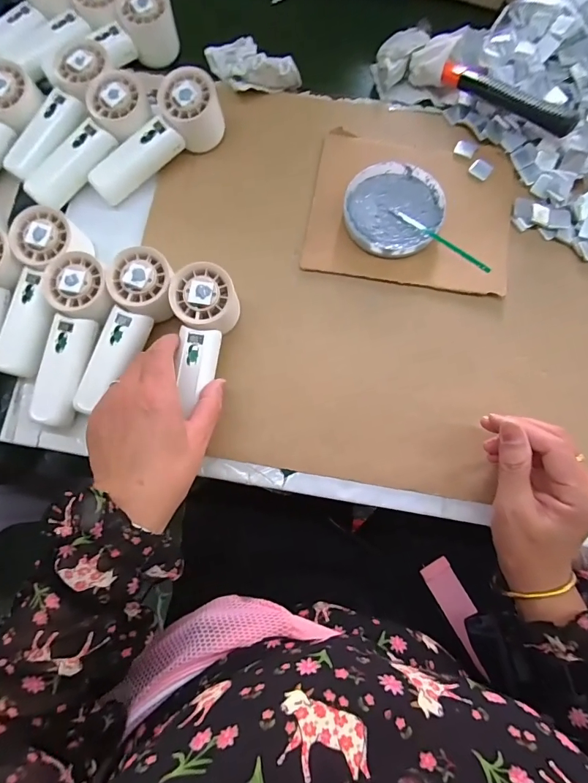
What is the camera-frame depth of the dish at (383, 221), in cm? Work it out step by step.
Edges: (343, 209), (445, 209)
Physical size parallel to the image plane: about 10.6 cm
Apparent size = 445 - 343 = 102 px
Focal length: about 410 px
Depth = focal length * physical size / apparent size = 410 * 10.6 / 102 = 42.6 cm
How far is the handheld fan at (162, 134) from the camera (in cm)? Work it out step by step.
Edges: (210, 76), (108, 205)
Physical size parallel to the image plane: about 17.1 cm
Apparent size = sqrt((210 - 108)^2 + (205 - 76)^2) = 164 px
Depth = focal length * physical size / apparent size = 410 * 17.1 / 164 = 42.8 cm
